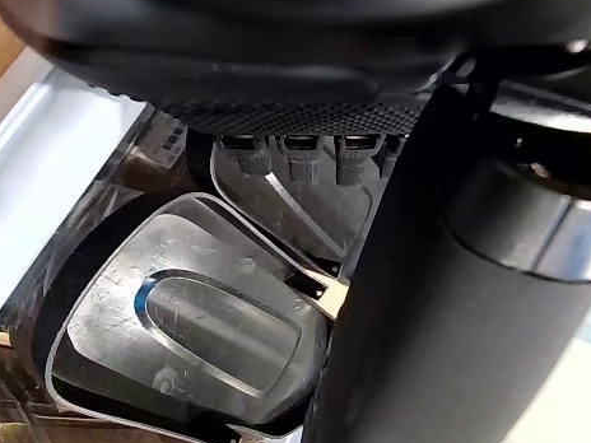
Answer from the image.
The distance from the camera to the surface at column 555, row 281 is 57 mm.
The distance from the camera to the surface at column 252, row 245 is 328 mm.
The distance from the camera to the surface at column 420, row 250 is 66 mm.
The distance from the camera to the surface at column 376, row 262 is 77 mm.
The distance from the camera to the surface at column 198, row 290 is 311 mm.
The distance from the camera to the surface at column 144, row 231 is 273 mm.
